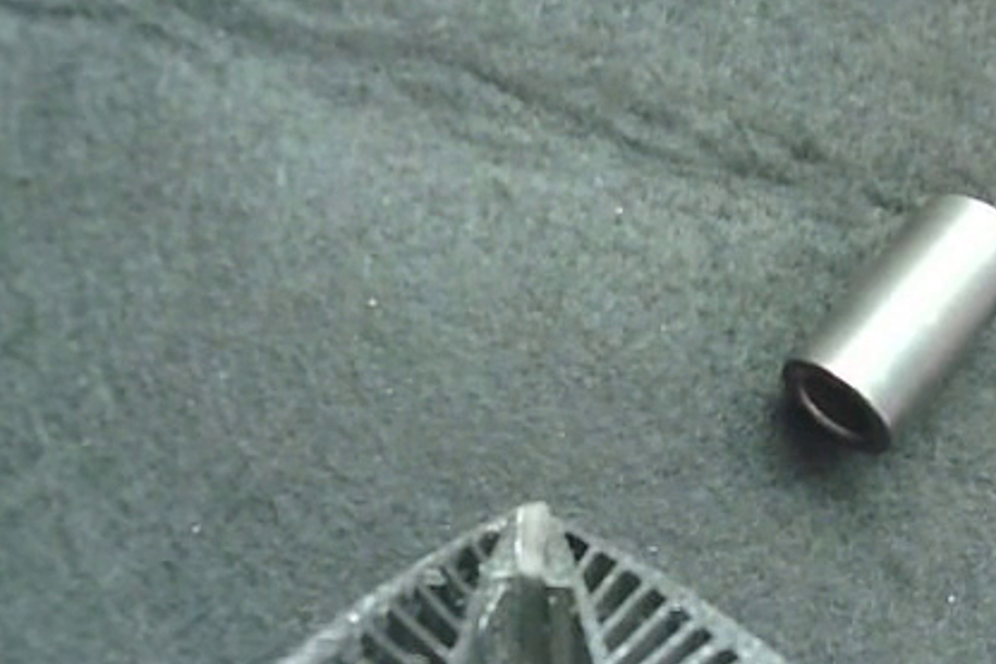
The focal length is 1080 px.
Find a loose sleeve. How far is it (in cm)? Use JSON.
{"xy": [908, 317], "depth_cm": 13.3}
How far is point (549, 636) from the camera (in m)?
0.12
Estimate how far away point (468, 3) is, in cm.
15.8
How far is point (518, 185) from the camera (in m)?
0.15
